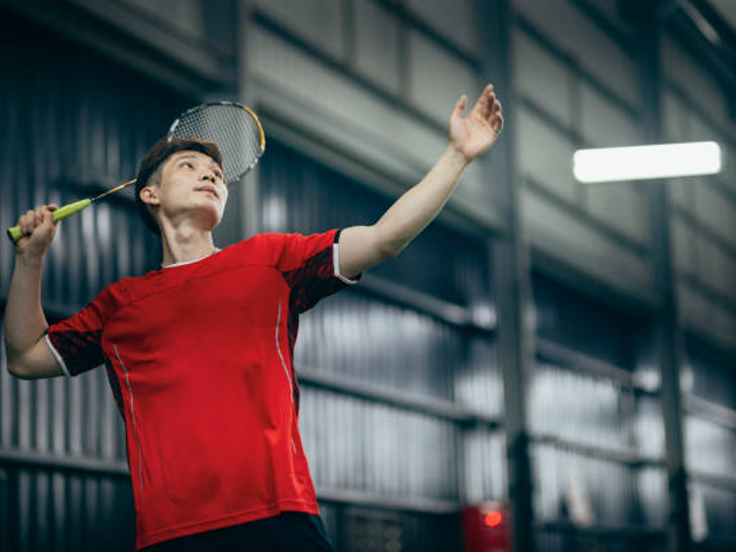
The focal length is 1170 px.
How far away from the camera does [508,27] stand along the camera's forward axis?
42.1ft

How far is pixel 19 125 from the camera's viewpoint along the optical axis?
7.06 m

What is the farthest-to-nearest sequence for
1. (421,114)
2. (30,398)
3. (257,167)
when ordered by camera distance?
(421,114) > (257,167) > (30,398)

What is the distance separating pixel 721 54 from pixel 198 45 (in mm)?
11580

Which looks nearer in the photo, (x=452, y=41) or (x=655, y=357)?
(x=452, y=41)

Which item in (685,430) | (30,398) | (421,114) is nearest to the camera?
(30,398)

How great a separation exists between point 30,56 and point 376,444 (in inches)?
189

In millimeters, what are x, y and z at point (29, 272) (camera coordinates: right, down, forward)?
(-866, -9, 2980)

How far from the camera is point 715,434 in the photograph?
61.9 ft

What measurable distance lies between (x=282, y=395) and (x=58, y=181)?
4943mm

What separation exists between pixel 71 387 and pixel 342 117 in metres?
3.96

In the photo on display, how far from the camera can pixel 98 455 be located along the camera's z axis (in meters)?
7.25

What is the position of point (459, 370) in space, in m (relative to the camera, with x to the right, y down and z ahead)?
(0.93, 0.96, 11.93)

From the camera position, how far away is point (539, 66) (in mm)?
13764

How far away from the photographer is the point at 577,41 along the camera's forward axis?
14819mm

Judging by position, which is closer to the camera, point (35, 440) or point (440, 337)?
point (35, 440)

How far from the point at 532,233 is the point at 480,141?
408 inches

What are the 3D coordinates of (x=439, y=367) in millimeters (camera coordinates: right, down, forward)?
(702, 903, 11589)

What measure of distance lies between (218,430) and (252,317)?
0.28m

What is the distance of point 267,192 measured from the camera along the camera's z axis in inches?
367

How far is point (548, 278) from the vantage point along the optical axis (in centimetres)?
1406

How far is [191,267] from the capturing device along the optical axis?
2858 millimetres

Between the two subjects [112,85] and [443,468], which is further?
[443,468]
